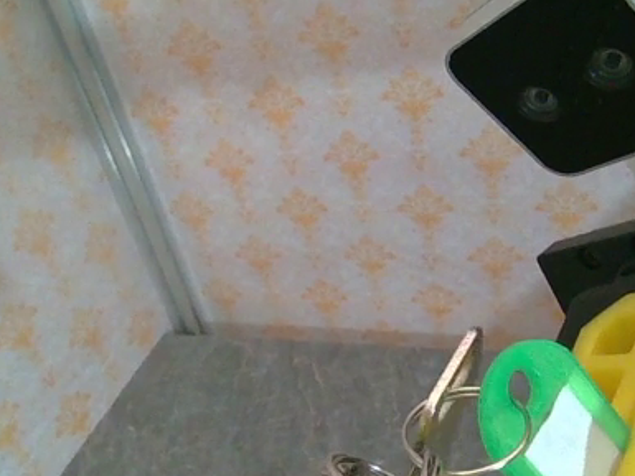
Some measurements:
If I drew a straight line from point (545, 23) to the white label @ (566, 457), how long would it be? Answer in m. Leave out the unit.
0.077
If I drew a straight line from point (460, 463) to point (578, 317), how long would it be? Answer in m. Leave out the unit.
0.495
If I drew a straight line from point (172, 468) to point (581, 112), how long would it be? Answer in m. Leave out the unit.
0.621
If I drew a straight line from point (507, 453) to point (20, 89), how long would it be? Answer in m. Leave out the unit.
0.669
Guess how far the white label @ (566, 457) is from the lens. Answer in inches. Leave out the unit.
3.6
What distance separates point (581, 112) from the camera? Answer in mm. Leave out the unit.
129
